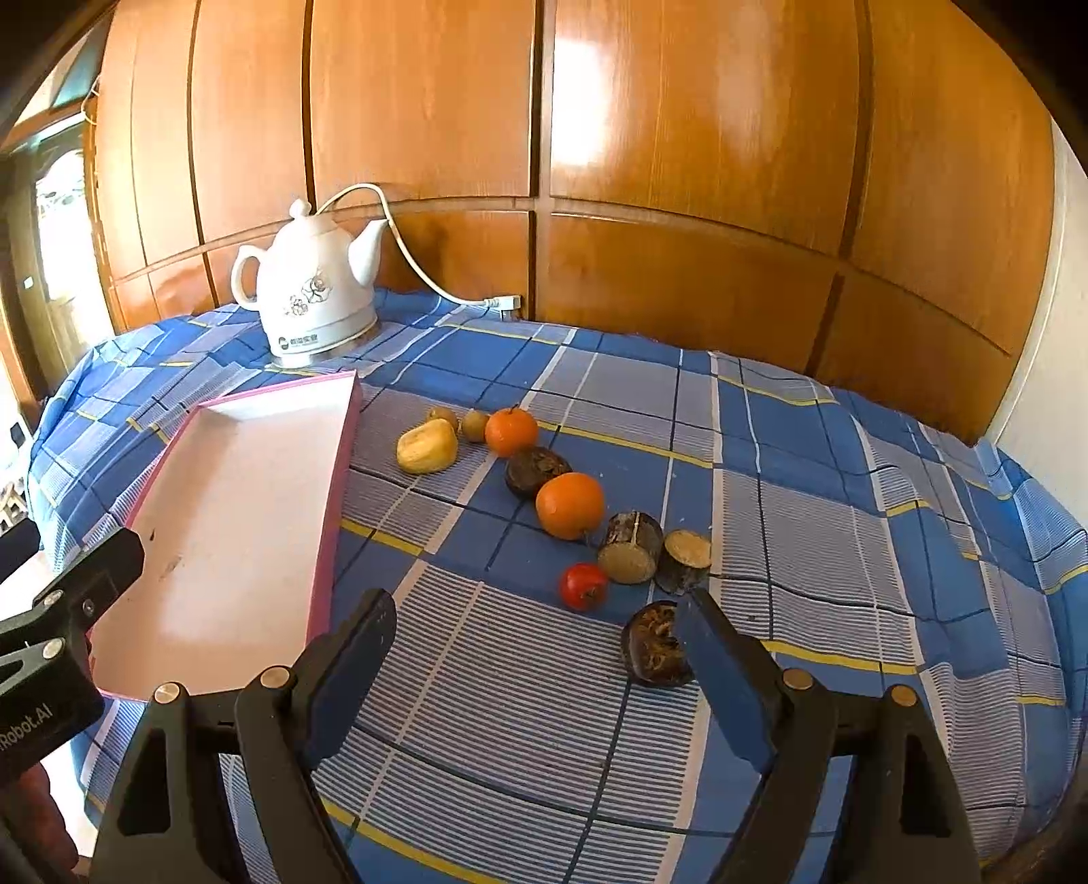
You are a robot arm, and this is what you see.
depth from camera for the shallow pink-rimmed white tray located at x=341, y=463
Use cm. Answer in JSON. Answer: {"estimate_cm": 27.0}
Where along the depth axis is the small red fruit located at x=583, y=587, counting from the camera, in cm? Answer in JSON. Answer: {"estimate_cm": 21.1}
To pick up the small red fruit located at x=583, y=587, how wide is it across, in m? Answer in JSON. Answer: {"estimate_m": 0.025}
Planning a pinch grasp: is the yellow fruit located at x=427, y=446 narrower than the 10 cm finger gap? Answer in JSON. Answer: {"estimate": true}
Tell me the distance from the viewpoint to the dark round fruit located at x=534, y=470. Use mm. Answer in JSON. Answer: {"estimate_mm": 275}
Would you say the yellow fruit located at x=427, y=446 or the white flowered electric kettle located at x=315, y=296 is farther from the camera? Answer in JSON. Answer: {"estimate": "white flowered electric kettle"}
